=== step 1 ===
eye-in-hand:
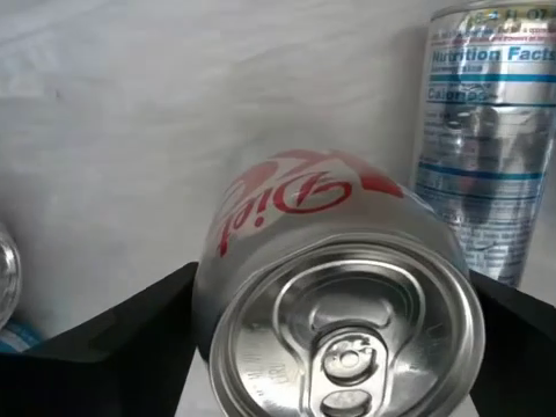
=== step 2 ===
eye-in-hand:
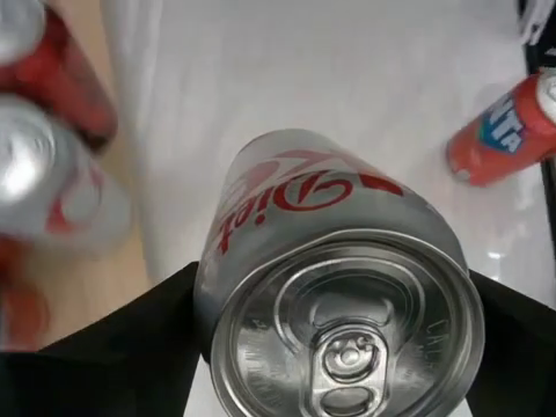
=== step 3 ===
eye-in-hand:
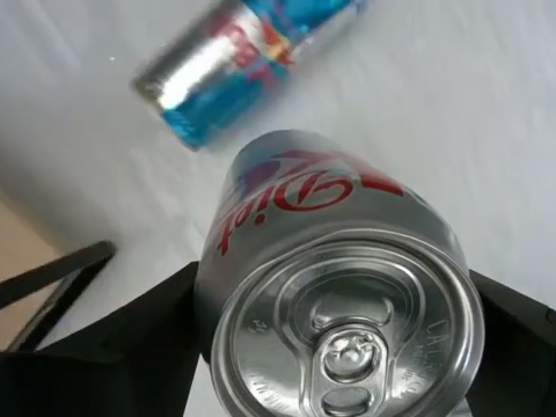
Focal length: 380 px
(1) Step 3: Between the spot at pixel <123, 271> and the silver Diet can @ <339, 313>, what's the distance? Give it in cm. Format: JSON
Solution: {"value_cm": 20.9}
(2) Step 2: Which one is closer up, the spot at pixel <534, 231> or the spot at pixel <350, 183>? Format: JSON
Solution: {"value": "spot at pixel <350, 183>"}
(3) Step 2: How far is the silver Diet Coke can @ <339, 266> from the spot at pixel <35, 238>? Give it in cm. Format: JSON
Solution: {"value_cm": 19.0}
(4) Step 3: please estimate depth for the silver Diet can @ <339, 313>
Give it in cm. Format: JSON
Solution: {"value_cm": 7.5}
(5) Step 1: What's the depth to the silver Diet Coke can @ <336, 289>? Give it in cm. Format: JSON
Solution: {"value_cm": 7.2}
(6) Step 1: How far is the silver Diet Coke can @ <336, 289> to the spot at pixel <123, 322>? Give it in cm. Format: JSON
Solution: {"value_cm": 4.0}
